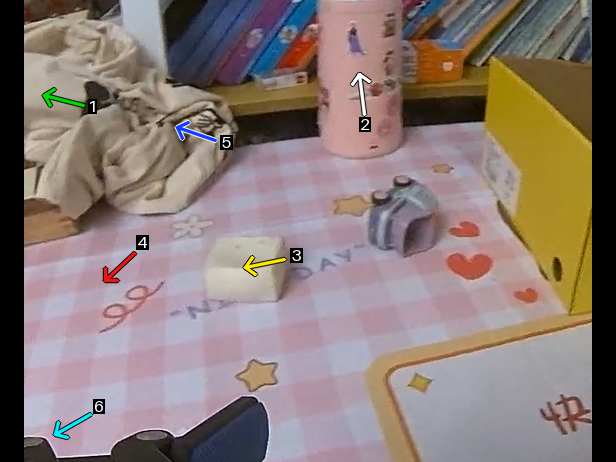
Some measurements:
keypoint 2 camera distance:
528 mm
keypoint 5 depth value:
566 mm
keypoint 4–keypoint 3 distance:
134 mm
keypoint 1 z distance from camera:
461 mm
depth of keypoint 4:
439 mm
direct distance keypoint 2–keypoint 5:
190 mm
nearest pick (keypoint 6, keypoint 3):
keypoint 6
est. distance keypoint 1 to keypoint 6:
291 mm
